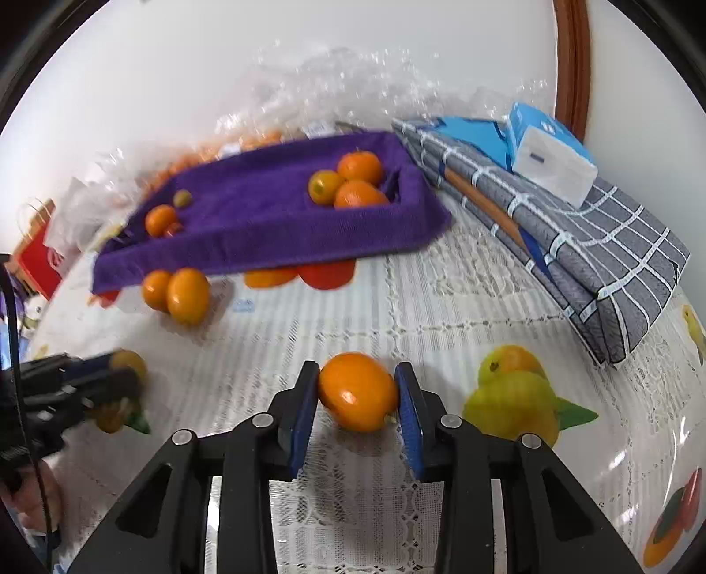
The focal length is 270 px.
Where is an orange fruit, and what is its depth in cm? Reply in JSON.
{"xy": [358, 391], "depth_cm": 9.9}
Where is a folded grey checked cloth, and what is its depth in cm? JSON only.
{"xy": [574, 225], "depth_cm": 16.8}
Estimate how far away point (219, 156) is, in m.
0.368
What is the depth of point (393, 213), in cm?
16.3
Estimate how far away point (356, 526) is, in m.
0.081
